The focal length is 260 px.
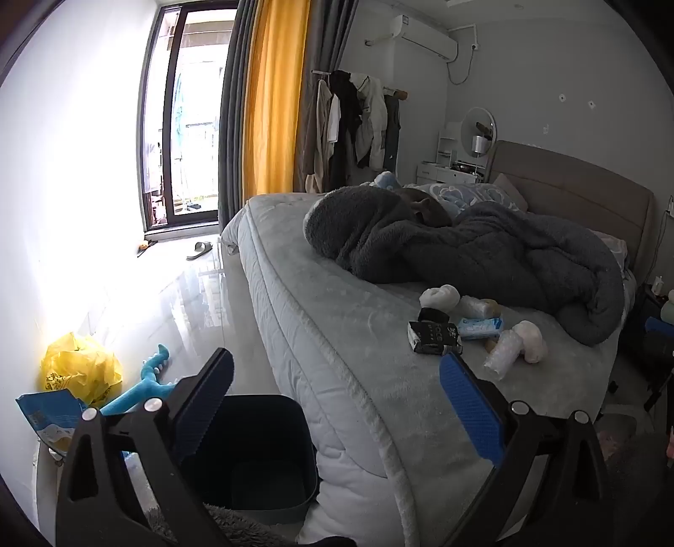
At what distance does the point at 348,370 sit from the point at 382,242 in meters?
0.251

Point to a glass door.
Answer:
[185,126]

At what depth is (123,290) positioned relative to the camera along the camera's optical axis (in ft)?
3.766

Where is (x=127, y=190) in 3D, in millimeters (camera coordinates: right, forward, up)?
(-1570, 1409, 671)

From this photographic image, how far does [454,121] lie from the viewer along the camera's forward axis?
7.280 ft

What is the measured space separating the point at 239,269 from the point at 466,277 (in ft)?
4.259

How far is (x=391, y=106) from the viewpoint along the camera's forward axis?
180.8cm

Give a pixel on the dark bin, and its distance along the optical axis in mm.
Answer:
(252, 454), 482 mm

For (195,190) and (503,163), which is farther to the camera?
(195,190)

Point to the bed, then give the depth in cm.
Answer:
[337,345], 34.3 cm

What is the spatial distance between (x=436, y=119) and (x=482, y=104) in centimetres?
57.6

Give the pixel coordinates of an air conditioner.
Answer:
(425, 38)

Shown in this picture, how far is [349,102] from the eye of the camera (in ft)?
5.266

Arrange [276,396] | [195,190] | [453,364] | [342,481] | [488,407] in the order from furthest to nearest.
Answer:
[195,190] > [276,396] > [342,481] > [453,364] > [488,407]

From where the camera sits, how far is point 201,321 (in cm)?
101.5

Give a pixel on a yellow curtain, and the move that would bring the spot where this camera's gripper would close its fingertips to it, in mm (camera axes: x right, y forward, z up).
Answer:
[274, 96], offset (-460, 1446, 1419)

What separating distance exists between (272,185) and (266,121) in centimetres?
52.5

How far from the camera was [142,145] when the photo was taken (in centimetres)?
149.7

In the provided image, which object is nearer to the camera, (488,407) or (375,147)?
(488,407)

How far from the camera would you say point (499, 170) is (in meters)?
1.739

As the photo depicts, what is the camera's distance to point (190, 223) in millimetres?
2019

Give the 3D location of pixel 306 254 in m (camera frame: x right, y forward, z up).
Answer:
(-0.067, 0.596, 0.056)

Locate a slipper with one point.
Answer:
(200, 250)
